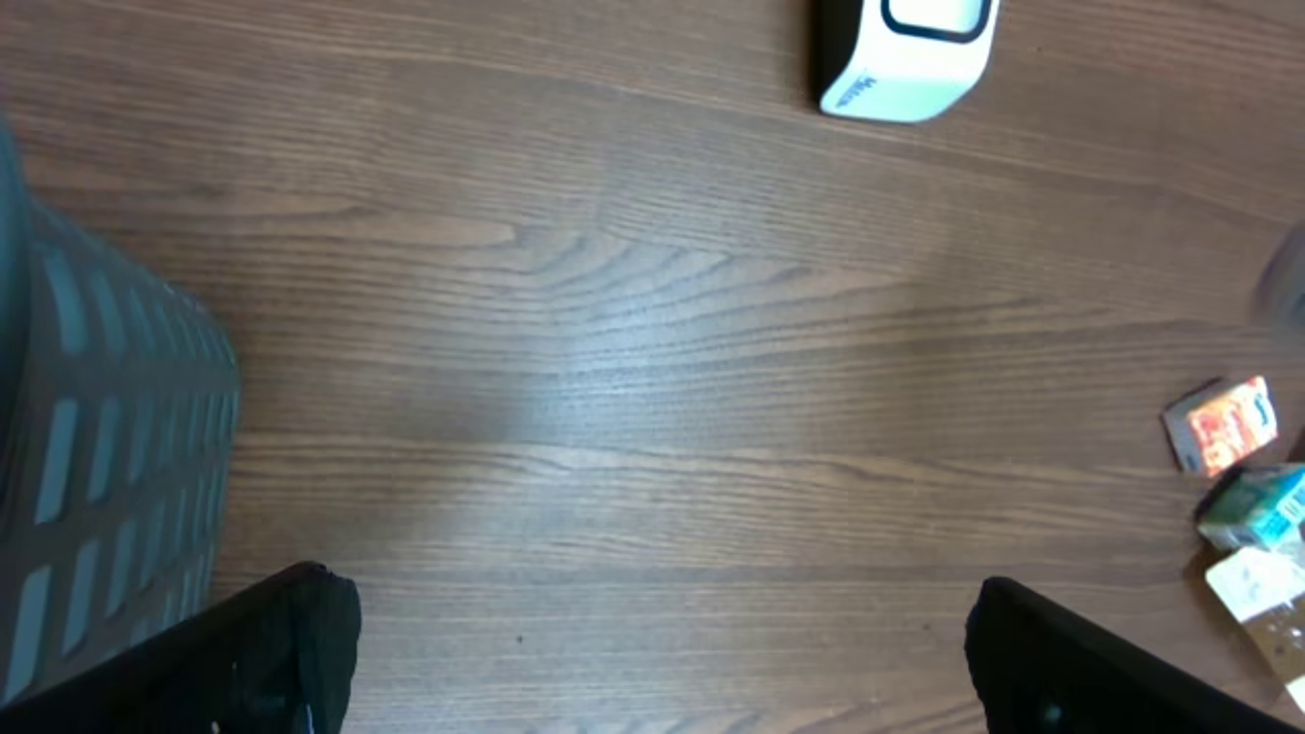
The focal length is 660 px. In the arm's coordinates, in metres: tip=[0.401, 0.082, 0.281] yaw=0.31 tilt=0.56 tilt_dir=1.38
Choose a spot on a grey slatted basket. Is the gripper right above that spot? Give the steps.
Grey slatted basket: pixel (119, 374)
Going straight down, the gripper lands at: (504, 440)
Offset right in the picture ~ -0.113 m
Offset up in the picture ~ 0.033 m
Picture right, in the arm's axes = (cos(yaw), sin(yaw)) = (cos(0.31), sin(0.31)) = (0.952, 0.305)
Picture up, in the arm's axes = (-sin(yaw), cos(yaw)) = (-0.305, 0.952)
Move = offset right * picture right + offset up * picture up = -0.113 * (0.952, 0.305) + 0.033 * (-0.305, 0.952) = (-0.118, -0.003) m
New position = tip + move = (0.401, 0.082) + (-0.118, -0.003) = (0.283, 0.079) m
Distance to move = sqrt((-0.118)**2 + (-0.003)**2) = 0.118 m
Lined up (within 0.02 m)? 0.118 >= 0.02, so no
